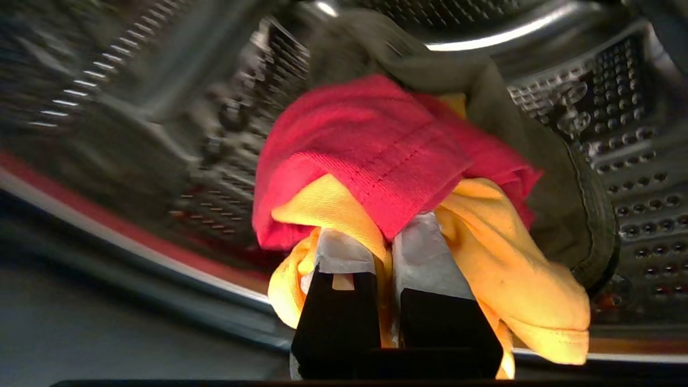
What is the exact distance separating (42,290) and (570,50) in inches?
19.61

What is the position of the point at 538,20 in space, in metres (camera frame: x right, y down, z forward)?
(0.229, -0.209, 0.407)

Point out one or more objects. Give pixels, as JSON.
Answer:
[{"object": "yellow-orange garment", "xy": [516, 258]}]

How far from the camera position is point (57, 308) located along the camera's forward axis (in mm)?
161

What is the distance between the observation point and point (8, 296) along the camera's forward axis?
0.15 metres

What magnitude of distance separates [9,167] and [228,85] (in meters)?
0.22

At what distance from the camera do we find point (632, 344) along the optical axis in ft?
0.54

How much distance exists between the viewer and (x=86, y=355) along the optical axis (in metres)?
0.16

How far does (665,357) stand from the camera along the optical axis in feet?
0.51

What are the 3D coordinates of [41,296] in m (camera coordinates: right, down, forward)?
(-0.143, 0.048, 0.158)

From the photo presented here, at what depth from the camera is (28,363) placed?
0.15 meters

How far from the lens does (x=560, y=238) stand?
0.851ft

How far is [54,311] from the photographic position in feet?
0.52
